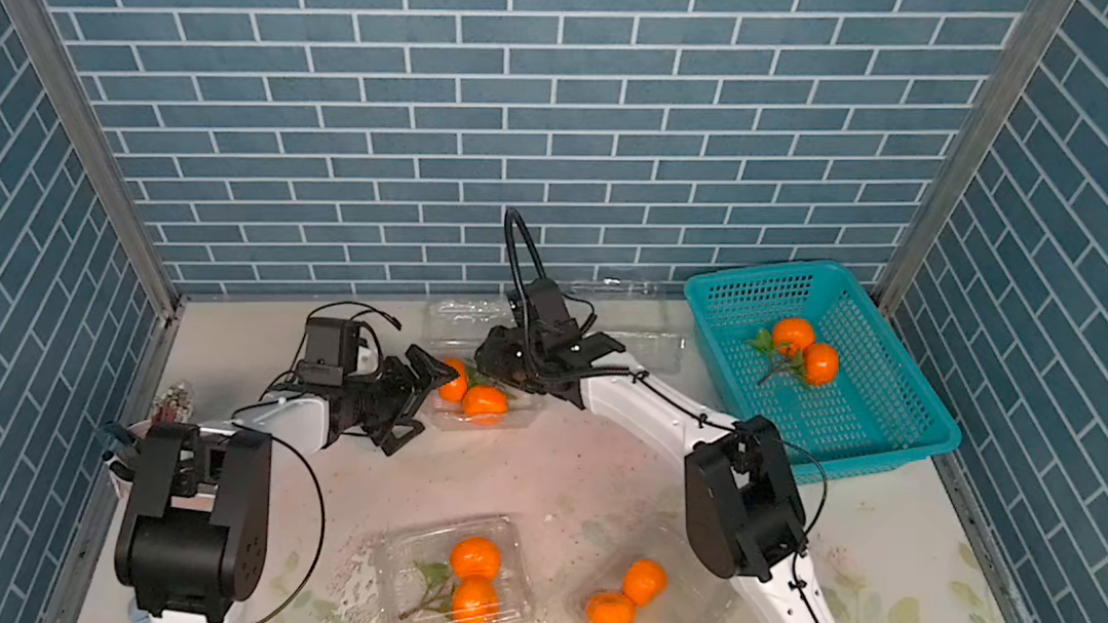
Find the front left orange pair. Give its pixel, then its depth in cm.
(465, 588), 86.6 cm
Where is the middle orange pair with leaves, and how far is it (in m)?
(791, 337), 1.129 m
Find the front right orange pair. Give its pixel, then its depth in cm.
(612, 613), 85.6 cm
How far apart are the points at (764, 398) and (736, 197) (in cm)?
30.0
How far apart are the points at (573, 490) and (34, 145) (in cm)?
81.5
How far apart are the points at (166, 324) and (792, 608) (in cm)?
104.6
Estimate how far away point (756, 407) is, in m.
1.104
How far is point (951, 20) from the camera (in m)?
0.930
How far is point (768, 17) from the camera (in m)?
0.916
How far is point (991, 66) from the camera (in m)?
0.966
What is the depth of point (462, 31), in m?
0.926
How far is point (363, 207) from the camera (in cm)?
113.3
